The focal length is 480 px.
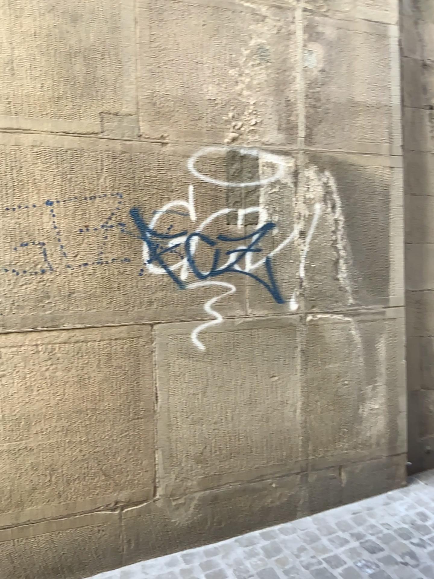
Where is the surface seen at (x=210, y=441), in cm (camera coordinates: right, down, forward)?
(-4, 81, 254)

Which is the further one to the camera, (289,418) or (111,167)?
(289,418)

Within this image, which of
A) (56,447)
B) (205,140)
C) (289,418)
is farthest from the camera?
(289,418)

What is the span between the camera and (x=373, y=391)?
2.87m

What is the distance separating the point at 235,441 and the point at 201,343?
0.57 meters

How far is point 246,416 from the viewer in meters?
2.60

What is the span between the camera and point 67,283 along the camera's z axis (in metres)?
2.26

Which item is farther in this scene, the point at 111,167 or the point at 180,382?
the point at 180,382

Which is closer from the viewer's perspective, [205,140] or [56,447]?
[56,447]

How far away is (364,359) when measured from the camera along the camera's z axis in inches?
112

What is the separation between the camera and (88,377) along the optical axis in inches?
91.0

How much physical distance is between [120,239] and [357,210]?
1.36 m

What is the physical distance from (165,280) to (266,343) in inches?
26.0

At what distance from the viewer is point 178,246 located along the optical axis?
2426 millimetres

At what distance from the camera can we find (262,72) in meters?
2.54

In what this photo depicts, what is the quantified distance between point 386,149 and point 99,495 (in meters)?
2.45

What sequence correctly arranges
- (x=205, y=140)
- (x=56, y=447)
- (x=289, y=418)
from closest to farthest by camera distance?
(x=56, y=447) < (x=205, y=140) < (x=289, y=418)

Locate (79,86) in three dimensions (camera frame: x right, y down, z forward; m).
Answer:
(-0.64, -0.93, 2.23)

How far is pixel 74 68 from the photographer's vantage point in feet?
7.29

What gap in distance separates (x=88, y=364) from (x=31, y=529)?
81 cm

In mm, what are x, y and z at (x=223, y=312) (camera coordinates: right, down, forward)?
(31, 127, 2523)

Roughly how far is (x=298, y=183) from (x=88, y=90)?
1167 mm

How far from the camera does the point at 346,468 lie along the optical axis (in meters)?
2.83
